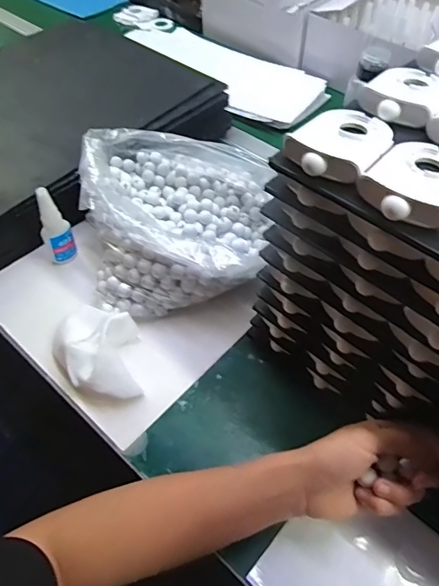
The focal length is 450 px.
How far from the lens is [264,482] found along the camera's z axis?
350 mm

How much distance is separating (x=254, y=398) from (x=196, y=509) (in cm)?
14.4

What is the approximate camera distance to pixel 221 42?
0.935 m

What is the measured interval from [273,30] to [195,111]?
0.269 metres

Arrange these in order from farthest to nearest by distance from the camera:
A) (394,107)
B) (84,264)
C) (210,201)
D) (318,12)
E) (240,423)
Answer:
(318,12) → (84,264) → (210,201) → (240,423) → (394,107)

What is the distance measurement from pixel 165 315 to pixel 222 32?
2.258 ft

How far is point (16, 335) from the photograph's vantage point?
578 millimetres

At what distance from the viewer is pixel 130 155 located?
59.8 centimetres

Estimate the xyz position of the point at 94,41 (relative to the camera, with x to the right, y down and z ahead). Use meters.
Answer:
(-0.237, -0.476, 0.851)

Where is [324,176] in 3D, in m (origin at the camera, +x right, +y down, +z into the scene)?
(0.069, -0.076, 0.295)

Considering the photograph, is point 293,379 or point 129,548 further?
point 293,379

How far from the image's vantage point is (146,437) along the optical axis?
43.5 cm

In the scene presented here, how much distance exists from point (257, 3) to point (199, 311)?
0.608 metres

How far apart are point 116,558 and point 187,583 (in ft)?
0.976

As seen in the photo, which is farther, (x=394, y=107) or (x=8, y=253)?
(x=8, y=253)

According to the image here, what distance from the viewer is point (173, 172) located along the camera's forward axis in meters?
0.593

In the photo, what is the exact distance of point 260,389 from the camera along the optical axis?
471 mm

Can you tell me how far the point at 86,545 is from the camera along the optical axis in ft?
1.095

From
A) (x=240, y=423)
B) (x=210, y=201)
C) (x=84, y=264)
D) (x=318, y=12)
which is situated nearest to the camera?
(x=240, y=423)

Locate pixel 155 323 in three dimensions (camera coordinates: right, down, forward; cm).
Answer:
(-7.3, 3.5, 51.4)

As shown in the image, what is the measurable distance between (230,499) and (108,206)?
0.316 metres

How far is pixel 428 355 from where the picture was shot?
33.2cm

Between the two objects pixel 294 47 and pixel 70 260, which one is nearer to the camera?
pixel 70 260
